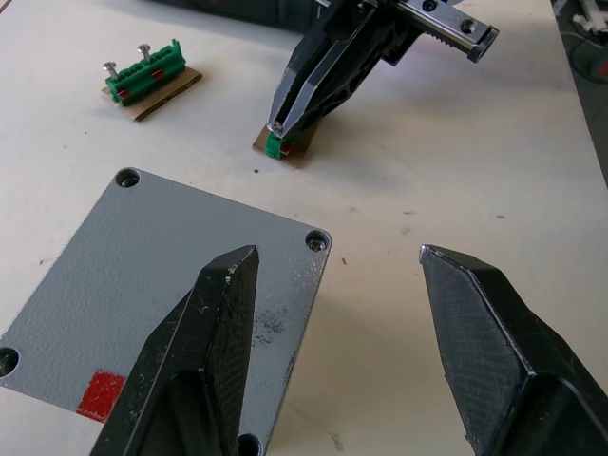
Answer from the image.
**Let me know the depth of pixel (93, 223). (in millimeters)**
116 mm

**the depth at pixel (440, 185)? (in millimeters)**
207 mm

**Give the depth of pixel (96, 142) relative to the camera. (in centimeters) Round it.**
20 cm

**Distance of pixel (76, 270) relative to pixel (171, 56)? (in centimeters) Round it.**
15 cm

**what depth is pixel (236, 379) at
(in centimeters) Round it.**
7 cm

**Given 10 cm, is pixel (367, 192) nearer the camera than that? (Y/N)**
N

